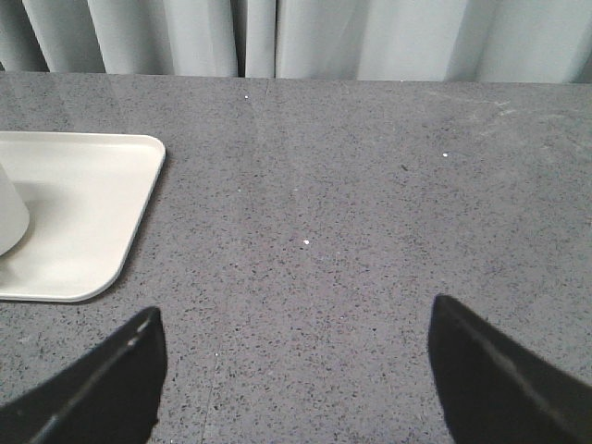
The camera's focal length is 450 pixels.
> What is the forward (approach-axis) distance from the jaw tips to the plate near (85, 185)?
14 in
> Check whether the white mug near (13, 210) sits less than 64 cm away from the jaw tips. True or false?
true
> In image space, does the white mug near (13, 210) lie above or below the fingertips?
above
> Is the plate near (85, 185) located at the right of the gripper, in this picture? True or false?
false
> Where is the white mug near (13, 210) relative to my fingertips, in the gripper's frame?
10 in left, 3 in down, 11 in forward
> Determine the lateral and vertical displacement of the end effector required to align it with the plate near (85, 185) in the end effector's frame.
9 in left, 3 in down
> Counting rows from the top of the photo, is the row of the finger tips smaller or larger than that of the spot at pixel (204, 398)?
smaller
